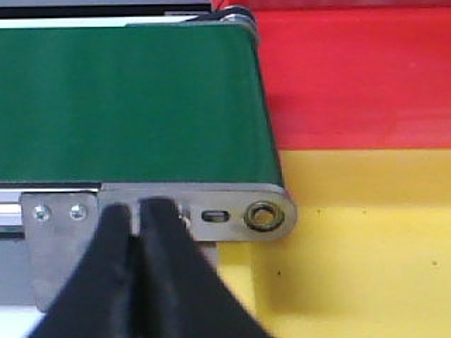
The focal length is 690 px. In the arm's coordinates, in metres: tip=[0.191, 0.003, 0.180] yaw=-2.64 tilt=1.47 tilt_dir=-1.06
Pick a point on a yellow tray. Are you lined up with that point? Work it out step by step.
Yellow tray: pixel (420, 280)
Going straight down, the gripper lands: below the picture
Error right in the picture ≈ 0.117 m
Error up in the picture ≈ 0.157 m
Picture right, in the arm's axes = (cos(yaw), sin(yaw)) = (cos(-2.64), sin(-2.64)) = (-0.877, -0.481)
Picture up, in the arm's axes = (-sin(yaw), cos(yaw)) = (0.481, -0.877)
Move = error right · picture right + error up · picture up = 0.117 · (-0.877, -0.481) + 0.157 · (0.481, -0.877) = (-0.027, -0.194) m
New position = tip + move = (0.191, 0.003) + (-0.027, -0.194) = (0.164, -0.191) m
Length of the move = √((-0.027)² + (-0.194)²) = 0.196 m
Lined up (within 0.02 m)? 0.196 ≥ 0.02, so no
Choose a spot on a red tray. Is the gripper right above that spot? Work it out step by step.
Red tray: pixel (420, 76)
Going straight down, the gripper lands: below the picture
Error right in the picture ≈ 0.182 m
Error up in the picture ≈ 0.339 m
Picture right, in the arm's axes = (cos(yaw), sin(yaw)) = (cos(-2.64), sin(-2.64)) = (-0.877, -0.481)
Picture up, in the arm's axes = (-sin(yaw), cos(yaw)) = (0.481, -0.877)
Move = error right · picture right + error up · picture up = 0.182 · (-0.877, -0.481) + 0.339 · (0.481, -0.877) = (0.003, -0.385) m
New position = tip + move = (0.191, 0.003) + (0.003, -0.385) = (0.194, -0.382) m
Length of the move = √(0.003² + (-0.385)²) = 0.385 m
Lined up (within 0.02 m)? 0.385 ≥ 0.02, so no
